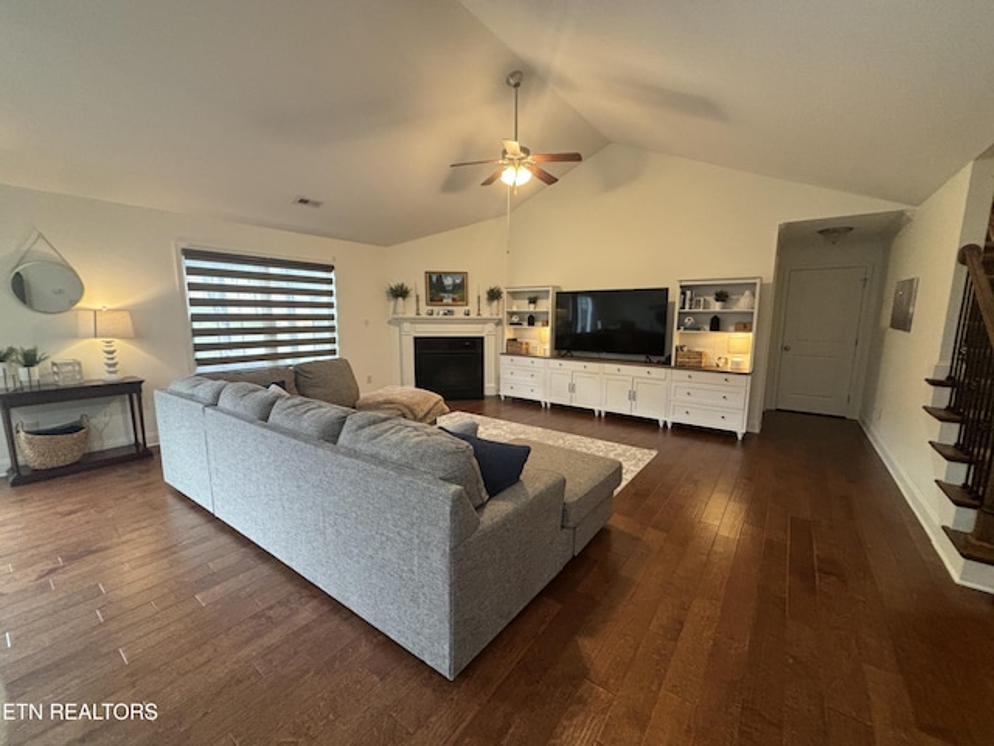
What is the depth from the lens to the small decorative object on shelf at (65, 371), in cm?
360.4
